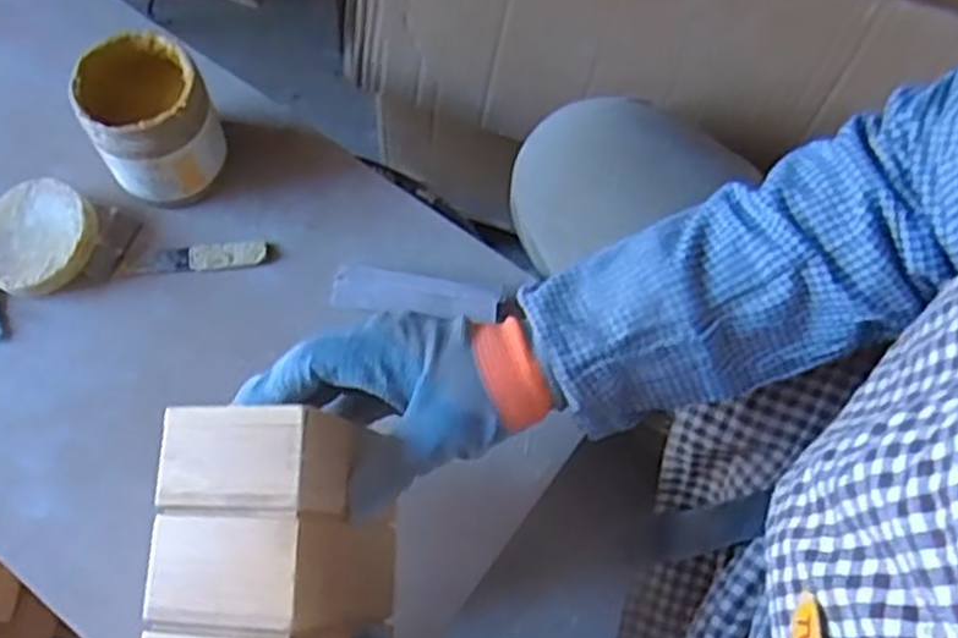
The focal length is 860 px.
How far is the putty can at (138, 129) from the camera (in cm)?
59.8
